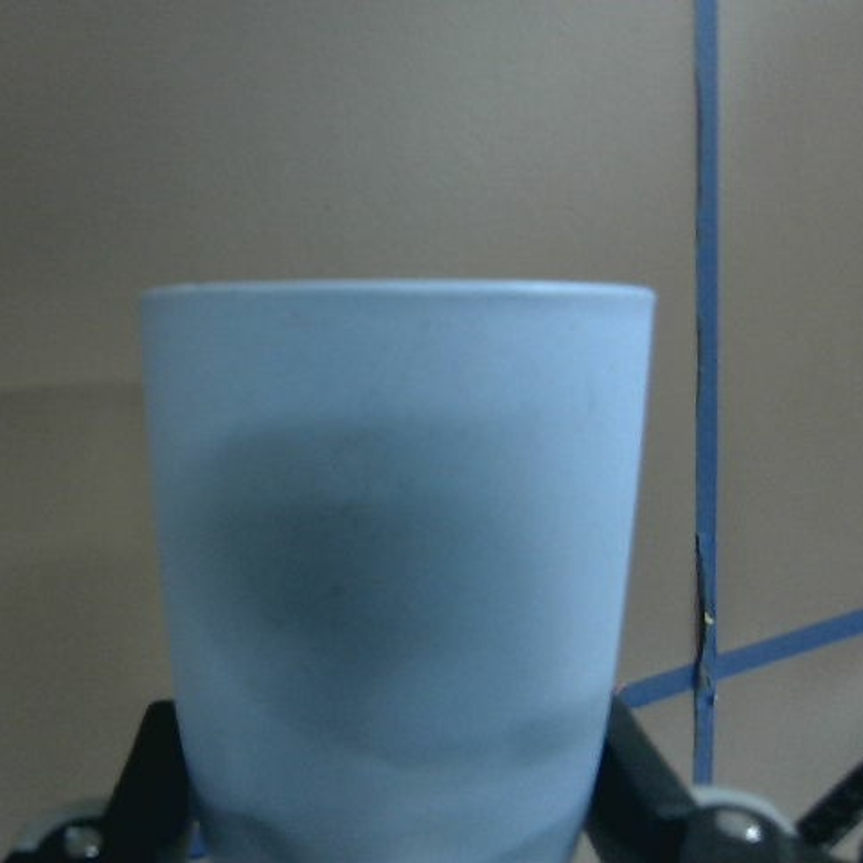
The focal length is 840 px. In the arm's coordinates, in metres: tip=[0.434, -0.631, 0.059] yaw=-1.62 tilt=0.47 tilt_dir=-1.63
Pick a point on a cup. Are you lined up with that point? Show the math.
Cup: at (396, 542)
Going straight down, the gripper lands at: (380, 734)
Gap right in the picture ≈ -0.029 m
Gap up in the picture ≈ 0.053 m
Picture right, in the arm's axes = (cos(yaw), sin(yaw)) = (cos(-1.62), sin(-1.62)) = (-0.049, -0.999)
Picture up, in the arm's axes = (-sin(yaw), cos(yaw)) = (0.999, -0.049)
Move = gap right * picture right + gap up * picture up = -0.029 * (-0.049, -0.999) + 0.053 * (0.999, -0.049) = (0.054, 0.026) m
Goal = tip + move = (0.434, -0.631) + (0.054, 0.026) = (0.488, -0.605) m
Length of the move = sqrt(0.054^2 + 0.026^2) = 0.060 m
Lined up (within 0.02 m)? 0.060 >= 0.02, so no
